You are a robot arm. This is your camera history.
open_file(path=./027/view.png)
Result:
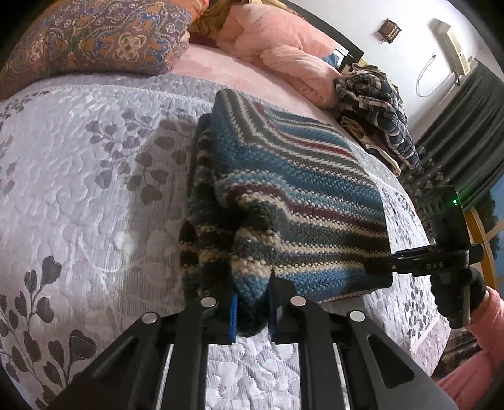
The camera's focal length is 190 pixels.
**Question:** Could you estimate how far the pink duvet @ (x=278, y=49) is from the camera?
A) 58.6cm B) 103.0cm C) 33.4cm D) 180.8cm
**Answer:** A)

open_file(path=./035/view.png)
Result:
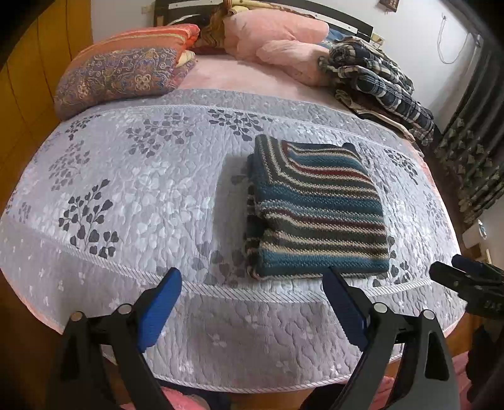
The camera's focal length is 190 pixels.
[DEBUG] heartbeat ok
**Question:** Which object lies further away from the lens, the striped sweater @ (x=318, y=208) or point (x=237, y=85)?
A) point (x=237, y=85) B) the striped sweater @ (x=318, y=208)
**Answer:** A)

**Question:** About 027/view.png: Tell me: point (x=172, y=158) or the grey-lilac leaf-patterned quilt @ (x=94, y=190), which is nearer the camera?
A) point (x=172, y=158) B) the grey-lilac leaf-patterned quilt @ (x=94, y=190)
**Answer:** B)

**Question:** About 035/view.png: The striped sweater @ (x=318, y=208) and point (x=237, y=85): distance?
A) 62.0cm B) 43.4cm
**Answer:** A)

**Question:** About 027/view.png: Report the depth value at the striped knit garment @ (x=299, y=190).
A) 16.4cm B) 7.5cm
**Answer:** A)

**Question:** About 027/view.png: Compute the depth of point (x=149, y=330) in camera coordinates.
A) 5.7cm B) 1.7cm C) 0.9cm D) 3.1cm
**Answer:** A)

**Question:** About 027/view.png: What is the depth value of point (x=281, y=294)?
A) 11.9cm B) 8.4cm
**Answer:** B)

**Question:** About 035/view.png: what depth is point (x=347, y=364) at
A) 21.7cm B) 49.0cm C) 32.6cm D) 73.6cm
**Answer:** A)

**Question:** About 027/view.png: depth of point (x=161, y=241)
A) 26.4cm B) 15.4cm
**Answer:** B)

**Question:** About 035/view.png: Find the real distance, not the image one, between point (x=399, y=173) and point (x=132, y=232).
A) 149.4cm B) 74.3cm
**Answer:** B)

